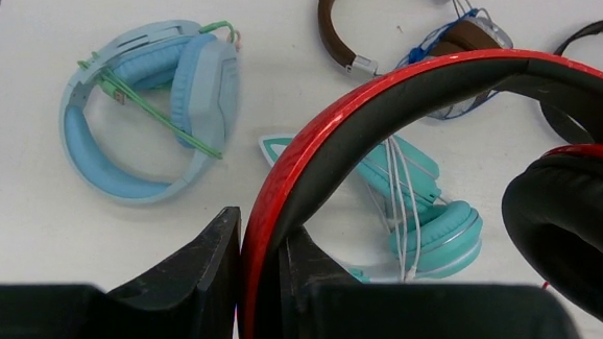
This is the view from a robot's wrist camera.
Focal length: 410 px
<question>Which direction, right or left, should a viewer glance to move from the red-edged black headband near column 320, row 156 over to the headphones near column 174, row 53 in this picture?</question>
<answer>left</answer>
<question>Rejecting the object shown lower in the frame, which of the headphones or the red-edged black headband would be chosen?</question>
<answer>the headphones</answer>
<question>If you counted objects on each side of the photo's vertical midline, which side's count, right or left, would leave out the headphones?</question>
<answer>right</answer>
<question>Assuming they are the same real size, which would fill more of this camera's frame, the red-edged black headband or the headphones?</question>
<answer>the red-edged black headband</answer>
